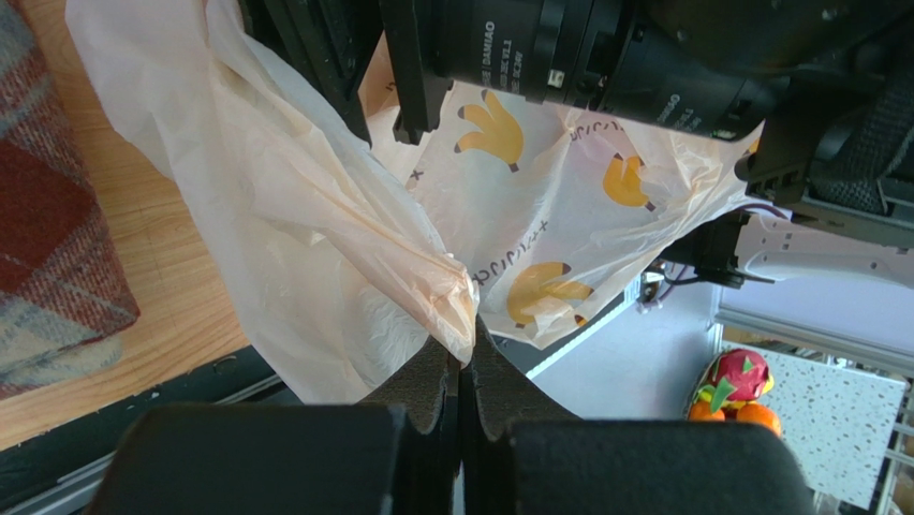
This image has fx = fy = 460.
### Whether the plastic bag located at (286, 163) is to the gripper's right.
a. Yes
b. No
b.

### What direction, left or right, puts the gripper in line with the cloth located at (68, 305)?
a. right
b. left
b.

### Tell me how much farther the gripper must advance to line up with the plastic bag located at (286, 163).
0.6 inches

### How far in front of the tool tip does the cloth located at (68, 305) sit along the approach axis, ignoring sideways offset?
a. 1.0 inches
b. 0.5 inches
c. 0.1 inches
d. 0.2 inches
a.

